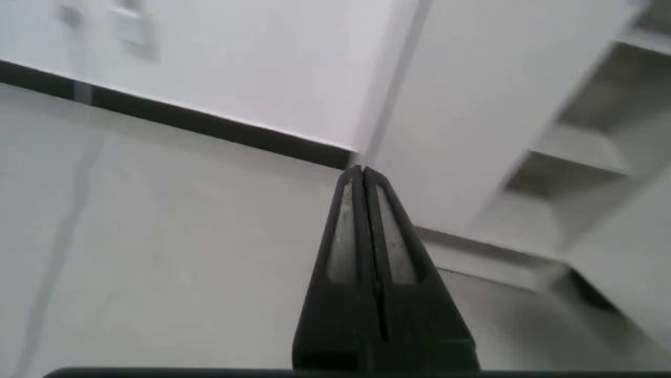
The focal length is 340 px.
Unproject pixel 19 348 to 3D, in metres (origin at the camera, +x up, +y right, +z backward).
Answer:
(-0.252, -0.509, -0.552)

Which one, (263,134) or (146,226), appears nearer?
(146,226)

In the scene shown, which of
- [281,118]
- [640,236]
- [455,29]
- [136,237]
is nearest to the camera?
[455,29]

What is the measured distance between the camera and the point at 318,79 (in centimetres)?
76.2

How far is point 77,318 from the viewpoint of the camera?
59.0 cm

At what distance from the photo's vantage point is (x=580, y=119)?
67.2 cm

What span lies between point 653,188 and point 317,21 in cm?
64.7

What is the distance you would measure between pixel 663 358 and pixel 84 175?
136.3 centimetres

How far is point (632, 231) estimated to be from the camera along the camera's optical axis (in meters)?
0.572

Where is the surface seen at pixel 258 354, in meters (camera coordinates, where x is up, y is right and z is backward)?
(-0.286, -0.131, -0.605)

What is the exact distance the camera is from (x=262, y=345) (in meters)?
0.615

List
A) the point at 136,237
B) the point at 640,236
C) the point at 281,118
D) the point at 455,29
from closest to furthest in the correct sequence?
the point at 455,29 < the point at 640,236 < the point at 136,237 < the point at 281,118

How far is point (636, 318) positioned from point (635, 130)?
341 millimetres

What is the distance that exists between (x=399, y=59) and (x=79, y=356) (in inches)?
26.74

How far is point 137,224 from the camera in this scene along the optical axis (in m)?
0.718

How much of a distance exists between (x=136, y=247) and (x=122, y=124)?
37.0 centimetres

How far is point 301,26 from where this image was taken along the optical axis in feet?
2.252

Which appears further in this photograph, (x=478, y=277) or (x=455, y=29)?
(x=478, y=277)

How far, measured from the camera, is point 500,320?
0.736m

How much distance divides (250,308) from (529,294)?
2.094ft

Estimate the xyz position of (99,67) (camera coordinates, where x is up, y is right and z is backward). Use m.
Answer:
(0.304, -0.564, -0.821)

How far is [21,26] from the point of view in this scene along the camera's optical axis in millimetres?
775

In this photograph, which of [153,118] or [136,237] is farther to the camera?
[153,118]
